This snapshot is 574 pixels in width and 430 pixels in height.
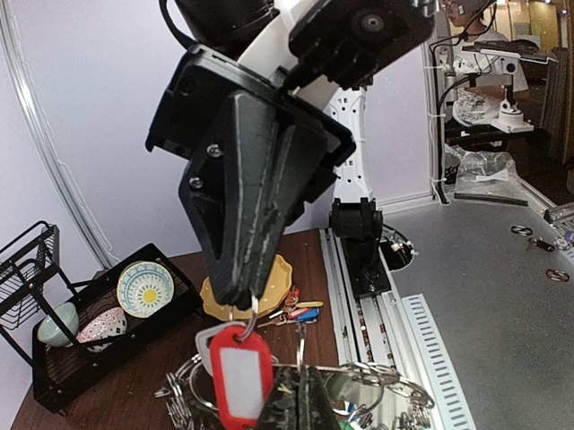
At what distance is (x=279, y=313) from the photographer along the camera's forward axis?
0.53 metres

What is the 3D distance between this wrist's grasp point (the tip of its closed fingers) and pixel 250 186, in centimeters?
6.8

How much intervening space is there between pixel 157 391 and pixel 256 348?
1.524 ft

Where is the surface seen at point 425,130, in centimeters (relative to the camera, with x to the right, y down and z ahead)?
(31.5, -22.7, 66.5)

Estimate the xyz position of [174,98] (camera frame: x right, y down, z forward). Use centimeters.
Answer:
(-5.2, -5.4, 11.4)

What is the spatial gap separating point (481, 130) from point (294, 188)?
126.3 centimetres

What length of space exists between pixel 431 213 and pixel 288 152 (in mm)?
649

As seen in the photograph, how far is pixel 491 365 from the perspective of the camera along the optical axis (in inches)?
13.15

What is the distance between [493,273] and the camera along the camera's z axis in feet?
1.55

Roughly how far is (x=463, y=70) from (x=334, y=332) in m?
0.65

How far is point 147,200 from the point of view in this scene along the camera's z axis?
757 mm

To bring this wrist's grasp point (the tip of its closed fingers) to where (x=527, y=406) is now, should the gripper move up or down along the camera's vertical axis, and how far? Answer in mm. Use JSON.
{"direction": "down", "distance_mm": 186}

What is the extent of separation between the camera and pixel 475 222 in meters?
0.61

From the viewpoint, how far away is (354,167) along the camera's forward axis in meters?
0.48

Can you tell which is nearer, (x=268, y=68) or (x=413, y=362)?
(x=268, y=68)

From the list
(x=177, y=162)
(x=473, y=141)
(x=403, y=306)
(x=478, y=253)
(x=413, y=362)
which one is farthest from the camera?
(x=473, y=141)

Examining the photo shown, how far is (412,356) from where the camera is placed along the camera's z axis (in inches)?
15.45

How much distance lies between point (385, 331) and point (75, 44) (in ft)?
3.06

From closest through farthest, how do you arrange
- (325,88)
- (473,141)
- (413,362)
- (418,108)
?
(325,88), (413,362), (418,108), (473,141)

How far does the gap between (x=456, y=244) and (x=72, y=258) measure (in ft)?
3.30

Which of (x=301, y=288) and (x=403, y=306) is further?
(x=301, y=288)

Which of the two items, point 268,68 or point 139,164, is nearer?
point 268,68

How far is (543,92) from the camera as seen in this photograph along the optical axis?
214.8 cm

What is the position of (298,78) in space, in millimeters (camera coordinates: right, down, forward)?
(1, -65, 124)

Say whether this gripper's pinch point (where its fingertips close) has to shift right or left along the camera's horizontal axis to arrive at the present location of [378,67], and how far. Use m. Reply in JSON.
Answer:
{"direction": "right", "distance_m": 0.030}

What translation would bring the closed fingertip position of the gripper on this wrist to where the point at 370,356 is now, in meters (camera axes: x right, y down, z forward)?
(0.113, 0.149, 0.327)

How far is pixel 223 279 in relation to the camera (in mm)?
96
